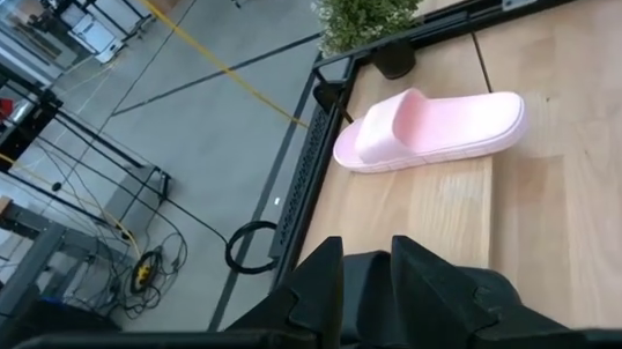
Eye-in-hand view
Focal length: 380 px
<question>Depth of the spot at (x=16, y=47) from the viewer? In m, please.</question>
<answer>4.91 metres</answer>
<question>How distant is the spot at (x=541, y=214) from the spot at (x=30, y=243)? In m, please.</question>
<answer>2.91 metres</answer>
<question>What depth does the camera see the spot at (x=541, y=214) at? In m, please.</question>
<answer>0.40 metres</answer>
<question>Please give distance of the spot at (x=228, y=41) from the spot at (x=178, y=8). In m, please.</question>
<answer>2.00 metres</answer>
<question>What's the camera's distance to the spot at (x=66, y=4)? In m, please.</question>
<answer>5.08 metres</answer>
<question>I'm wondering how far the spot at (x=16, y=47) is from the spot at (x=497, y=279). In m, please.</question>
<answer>6.25 metres</answer>
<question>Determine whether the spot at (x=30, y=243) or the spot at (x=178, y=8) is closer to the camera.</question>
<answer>the spot at (x=30, y=243)</answer>
